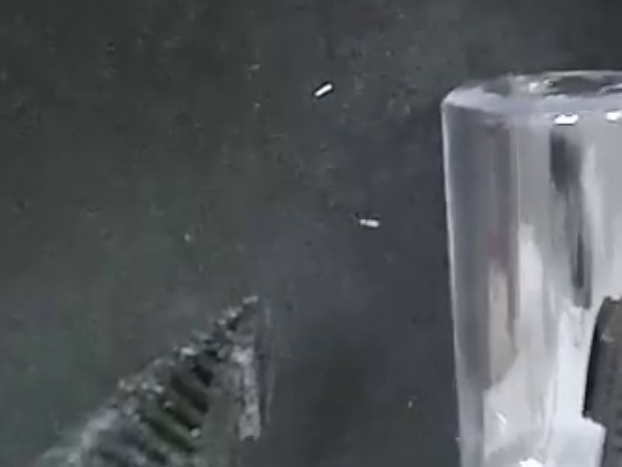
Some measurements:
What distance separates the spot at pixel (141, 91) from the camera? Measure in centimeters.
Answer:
15.9
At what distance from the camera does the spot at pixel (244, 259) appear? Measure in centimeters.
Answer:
16.9
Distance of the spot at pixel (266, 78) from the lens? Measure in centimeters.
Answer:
16.0
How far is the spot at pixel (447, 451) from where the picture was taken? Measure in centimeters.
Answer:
18.5
